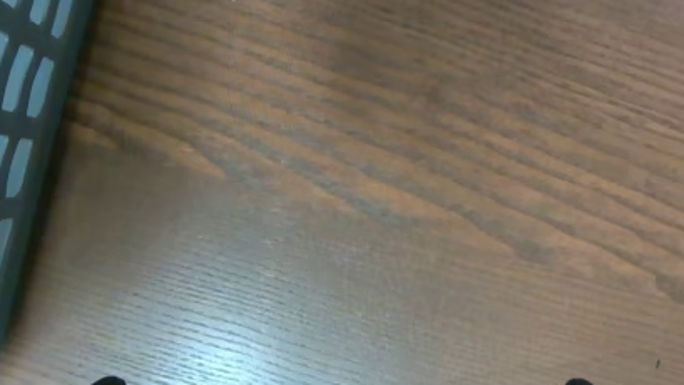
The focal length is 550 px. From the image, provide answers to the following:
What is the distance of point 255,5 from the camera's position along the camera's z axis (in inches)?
11.50

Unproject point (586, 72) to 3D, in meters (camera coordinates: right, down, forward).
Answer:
(0.132, -0.064, 0.296)

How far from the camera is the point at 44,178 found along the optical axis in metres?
0.28

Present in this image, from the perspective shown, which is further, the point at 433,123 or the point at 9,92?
the point at 433,123

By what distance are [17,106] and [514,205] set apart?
0.793ft

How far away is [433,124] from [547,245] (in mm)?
90

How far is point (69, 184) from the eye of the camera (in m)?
0.29

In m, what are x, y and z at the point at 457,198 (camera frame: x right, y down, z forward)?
(0.062, 0.003, 0.293)

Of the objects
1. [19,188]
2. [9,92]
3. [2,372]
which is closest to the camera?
[9,92]

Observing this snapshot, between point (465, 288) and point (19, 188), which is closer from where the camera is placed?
point (19, 188)

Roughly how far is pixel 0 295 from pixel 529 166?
0.28 meters

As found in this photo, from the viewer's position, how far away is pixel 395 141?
0.961 feet

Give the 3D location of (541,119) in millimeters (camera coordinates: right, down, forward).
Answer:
(107, -39, 295)

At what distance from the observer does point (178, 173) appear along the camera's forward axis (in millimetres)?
290

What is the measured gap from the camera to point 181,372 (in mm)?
289

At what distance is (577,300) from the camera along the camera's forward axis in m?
0.29

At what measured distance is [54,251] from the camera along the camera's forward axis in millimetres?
288

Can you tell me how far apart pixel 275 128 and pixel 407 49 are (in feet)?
0.27

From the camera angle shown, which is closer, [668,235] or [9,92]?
[9,92]

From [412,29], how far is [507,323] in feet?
0.55

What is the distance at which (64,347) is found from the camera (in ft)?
0.94

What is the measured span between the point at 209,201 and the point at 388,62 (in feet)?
0.40

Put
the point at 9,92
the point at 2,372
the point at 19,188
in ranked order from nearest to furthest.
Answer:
the point at 9,92 → the point at 19,188 → the point at 2,372
